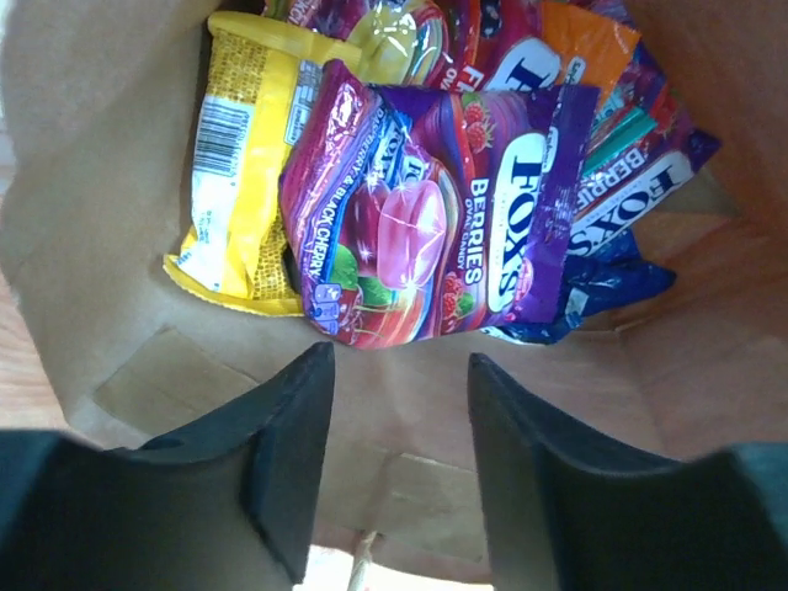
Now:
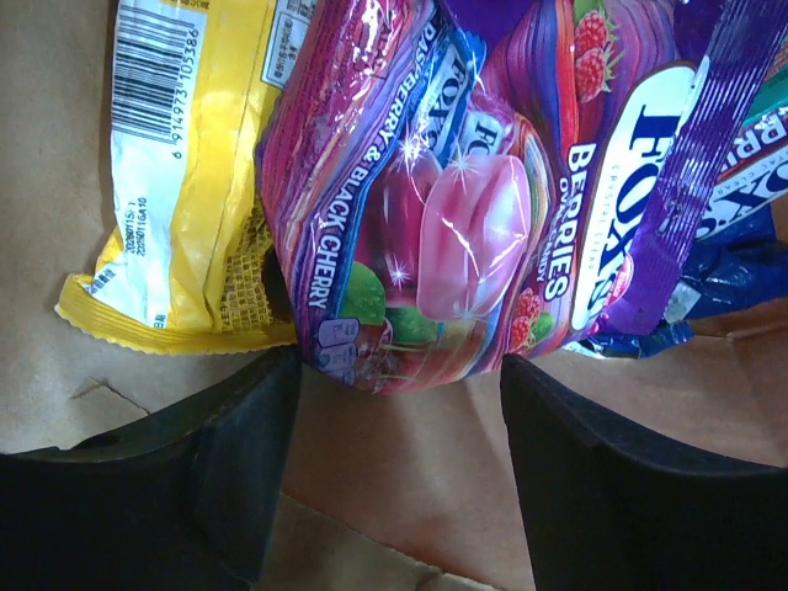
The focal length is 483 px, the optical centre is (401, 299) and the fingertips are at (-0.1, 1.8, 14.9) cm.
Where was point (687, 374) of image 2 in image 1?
[583, 353]
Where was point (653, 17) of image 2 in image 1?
[511, 105]
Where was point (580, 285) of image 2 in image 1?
[491, 275]
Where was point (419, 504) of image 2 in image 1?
[384, 419]
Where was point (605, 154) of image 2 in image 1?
[495, 186]
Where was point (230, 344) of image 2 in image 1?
[259, 308]
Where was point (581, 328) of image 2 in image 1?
[498, 311]
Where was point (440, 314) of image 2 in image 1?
[392, 283]
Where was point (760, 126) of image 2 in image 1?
[601, 174]
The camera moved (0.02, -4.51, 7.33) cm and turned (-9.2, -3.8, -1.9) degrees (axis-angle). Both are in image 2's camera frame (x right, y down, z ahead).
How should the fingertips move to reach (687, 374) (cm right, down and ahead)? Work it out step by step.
Same point in image 1: (583, 353)
Lens distortion: small
Without the rotation = (583, 353) rotated by (9.2, 3.8, 1.9) degrees = (619, 282)
Shift in y = 282 - 374 = -92 px
Pixels from centre = 282 - 299 = -17 px
Depth = (focal length × move down - pixels from centre × move ahead) / shift = (483 × (-4.51) - (-17) × 7.33) / (-92) = (-2178.33 - (-124.61)) / (-92) = -2053.72 / (-92) = 22.3 cm
Right of the camera ≈ 13.4 cm
Down from the camera ≈ 3.5 cm
From the fingertips = (right, down, depth) - fingertips = (13.4, 3.5, 22.3) - (-0.1, 1.8, 14.9) = (13.5, 1.7, 7.4) cm
Would closing now pinch that exact spot? no
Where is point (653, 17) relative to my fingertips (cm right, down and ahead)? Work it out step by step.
Same point in image 1: (511, 105)
Lens distortion: small
Without the rotation = (511, 105) rotated by (9.2, 3.8, 1.9) degrees = (565, 8)
Shift in x = 565 - 653 = -88 px
Pixels from centre = 565 - 401 = 164 px
Depth = (focal length × move right - pixels from centre × move ahead) / shift = (483 × 0.02 - 164 × 7.33) / (-88) = (9.66 - 1202.12) / (-88) = -1192.46 / (-88) = 13.6 cm
Right of the camera ≈ 7.3 cm
Down from the camera ≈ -8.1 cm
From the fingertips = (right, down, depth) - fingertips = (7.3, -8.1, 13.6) - (-0.1, 1.8, 14.9) = (7.4, -9.9, -1.3) cm
Would closing now pinch that exact spot? no
